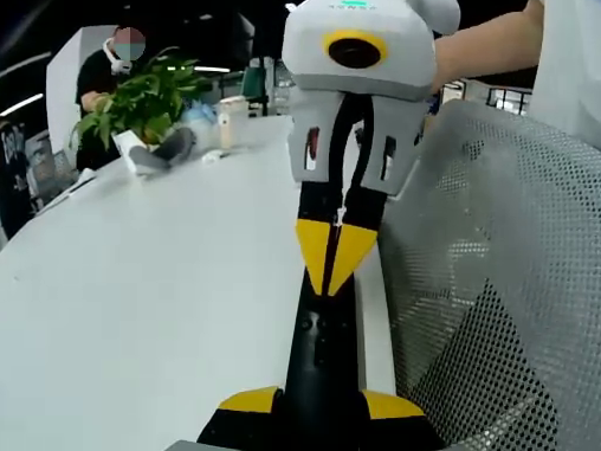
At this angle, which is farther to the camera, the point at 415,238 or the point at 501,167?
the point at 415,238

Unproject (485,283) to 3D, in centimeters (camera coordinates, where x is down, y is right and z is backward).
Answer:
(3.2, 11.5, -12.2)

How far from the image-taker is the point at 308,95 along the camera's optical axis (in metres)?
0.139

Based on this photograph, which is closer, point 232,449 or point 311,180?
point 232,449

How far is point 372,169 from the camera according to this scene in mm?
137

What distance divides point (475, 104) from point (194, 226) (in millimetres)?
316

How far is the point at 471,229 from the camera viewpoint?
0.481 feet

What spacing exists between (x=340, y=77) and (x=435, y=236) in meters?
0.138

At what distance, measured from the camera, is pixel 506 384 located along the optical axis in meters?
0.084

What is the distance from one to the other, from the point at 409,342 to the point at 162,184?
1.628ft

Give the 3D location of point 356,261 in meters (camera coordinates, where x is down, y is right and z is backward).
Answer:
(0.021, 0.033, -0.144)

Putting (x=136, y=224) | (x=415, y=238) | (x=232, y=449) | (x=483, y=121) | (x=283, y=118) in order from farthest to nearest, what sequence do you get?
(x=283, y=118), (x=136, y=224), (x=415, y=238), (x=483, y=121), (x=232, y=449)

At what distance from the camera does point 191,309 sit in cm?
17.2

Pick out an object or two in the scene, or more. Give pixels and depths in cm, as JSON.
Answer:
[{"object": "white table", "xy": [144, 316], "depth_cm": 16.6}, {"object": "black remote control", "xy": [320, 381], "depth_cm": 10.7}, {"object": "potted plant", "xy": [144, 101], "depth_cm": 46.0}]

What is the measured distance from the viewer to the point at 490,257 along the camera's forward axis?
4.90 inches

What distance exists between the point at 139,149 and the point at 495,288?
61.9cm

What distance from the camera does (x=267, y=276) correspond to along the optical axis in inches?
7.93

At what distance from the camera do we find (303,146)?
5.70 inches
